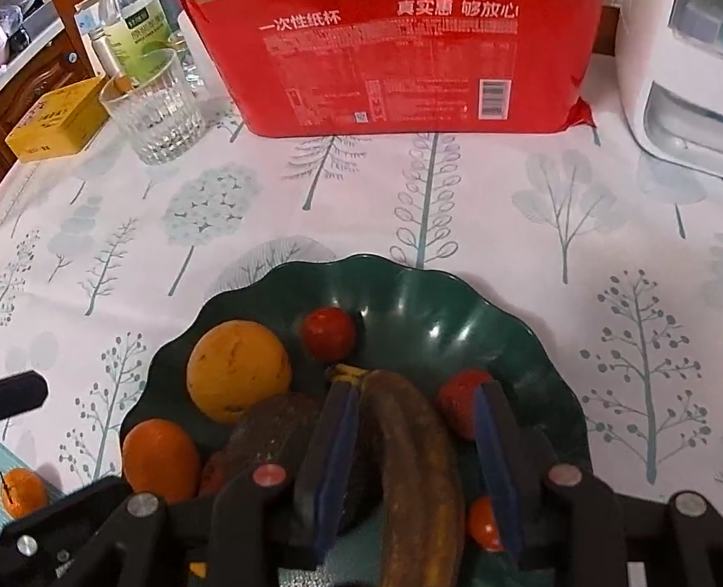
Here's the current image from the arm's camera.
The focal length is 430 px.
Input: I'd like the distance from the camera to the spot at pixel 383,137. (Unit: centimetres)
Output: It's roughly 32.6 centimetres from the lens.
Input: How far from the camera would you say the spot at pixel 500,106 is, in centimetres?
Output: Somewhere near 28.0 centimetres.
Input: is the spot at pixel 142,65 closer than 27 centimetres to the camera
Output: nope
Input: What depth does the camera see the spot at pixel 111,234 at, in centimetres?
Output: I'd say 33.1 centimetres.
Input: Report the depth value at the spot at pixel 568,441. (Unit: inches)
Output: Estimated at 6.7 inches.
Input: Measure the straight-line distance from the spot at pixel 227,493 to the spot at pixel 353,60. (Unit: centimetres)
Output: approx 26.9 centimetres
